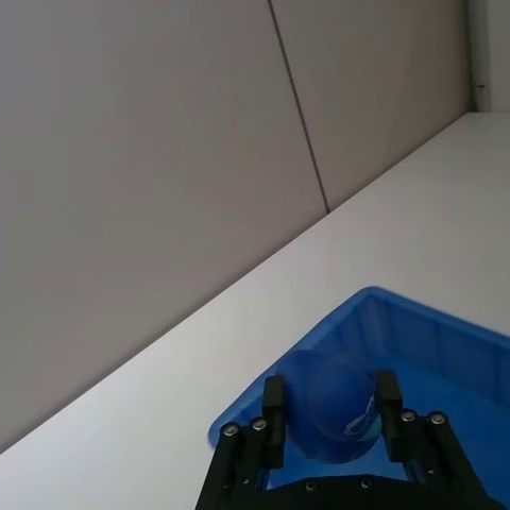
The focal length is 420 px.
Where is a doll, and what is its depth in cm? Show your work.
Position in the image: (326, 409)
Opposite edges: (322, 353), (333, 463)
Apparent size = sqrt((333 - 322)**2 + (463 - 353)**2) = 111 px
Actual size ~ 4.0 cm
Distance = focal length * actual size / apparent size = 420 * 4.0 / 111 = 15.1 cm
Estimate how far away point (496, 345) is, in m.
0.266
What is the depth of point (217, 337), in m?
0.448
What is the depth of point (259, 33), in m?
0.483
